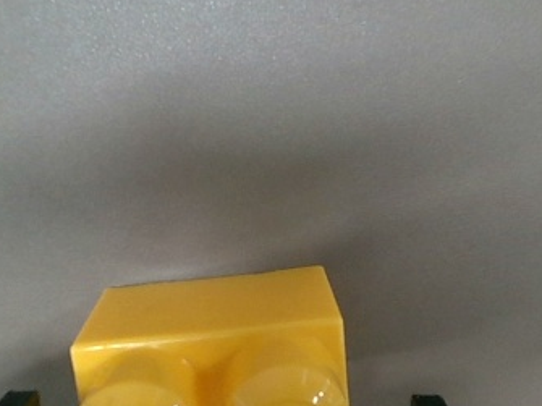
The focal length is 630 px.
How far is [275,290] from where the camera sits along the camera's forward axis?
0.161 m

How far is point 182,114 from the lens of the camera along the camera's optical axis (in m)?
0.167

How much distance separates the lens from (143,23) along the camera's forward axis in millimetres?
161

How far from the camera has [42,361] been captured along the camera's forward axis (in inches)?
7.03

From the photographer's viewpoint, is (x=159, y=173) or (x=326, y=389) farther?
(x=159, y=173)

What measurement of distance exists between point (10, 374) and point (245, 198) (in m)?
0.084

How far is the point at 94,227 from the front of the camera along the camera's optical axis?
0.563ft

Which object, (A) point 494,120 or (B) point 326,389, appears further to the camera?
(A) point 494,120

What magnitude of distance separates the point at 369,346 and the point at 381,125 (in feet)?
0.210

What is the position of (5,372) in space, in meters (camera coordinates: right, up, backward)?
(-0.075, -0.048, -0.179)

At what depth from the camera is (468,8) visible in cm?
16.5

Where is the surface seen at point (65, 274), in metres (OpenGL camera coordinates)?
(-0.057, -0.019, -0.174)

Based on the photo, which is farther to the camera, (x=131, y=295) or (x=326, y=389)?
(x=131, y=295)

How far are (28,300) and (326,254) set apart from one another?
0.084m

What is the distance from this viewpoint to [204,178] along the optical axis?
171 millimetres

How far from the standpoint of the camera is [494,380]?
18.7 cm

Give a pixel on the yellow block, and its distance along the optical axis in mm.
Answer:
(214, 384), 139 mm
